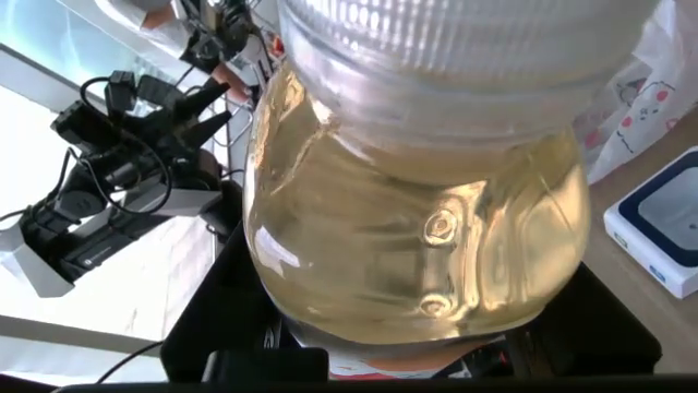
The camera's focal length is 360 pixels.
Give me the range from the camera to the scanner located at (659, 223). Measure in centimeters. around 34.0 cm
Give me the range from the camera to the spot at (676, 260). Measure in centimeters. around 32.0 cm
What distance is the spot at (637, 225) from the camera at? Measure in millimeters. around 351 mm
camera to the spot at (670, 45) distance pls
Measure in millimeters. around 377 mm
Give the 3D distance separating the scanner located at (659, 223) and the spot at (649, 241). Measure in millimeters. around 20 mm
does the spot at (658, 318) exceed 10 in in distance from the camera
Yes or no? yes
